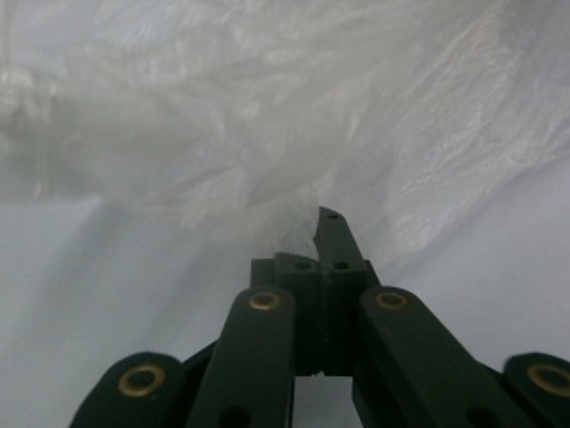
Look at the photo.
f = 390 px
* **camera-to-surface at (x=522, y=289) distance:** 14.9 centimeters
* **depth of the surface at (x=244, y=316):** 6.8 centimeters
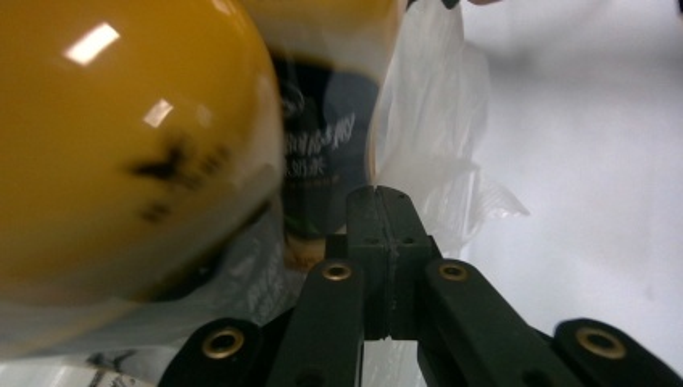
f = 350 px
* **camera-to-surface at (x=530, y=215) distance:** 18.0 centimeters
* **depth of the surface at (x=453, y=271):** 7.4 centimeters
